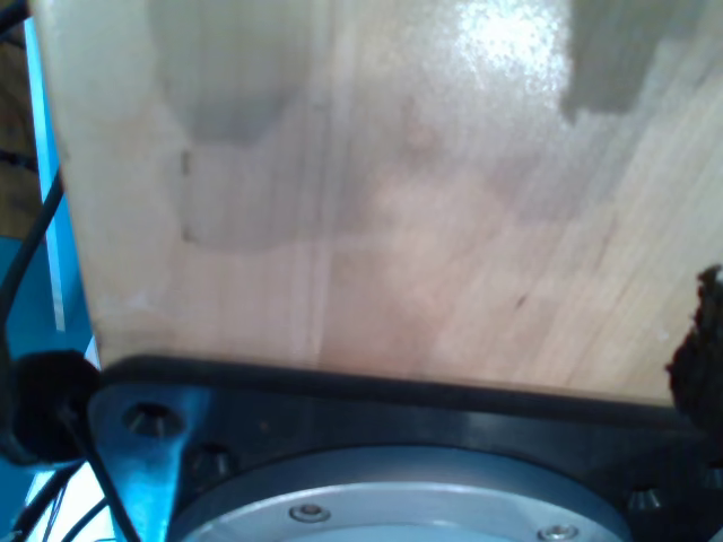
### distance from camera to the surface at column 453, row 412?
0.14 m.

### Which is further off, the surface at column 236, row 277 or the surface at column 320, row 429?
The surface at column 320, row 429.

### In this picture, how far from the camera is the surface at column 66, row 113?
0.10 m.

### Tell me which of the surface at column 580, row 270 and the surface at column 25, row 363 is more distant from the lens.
The surface at column 25, row 363.

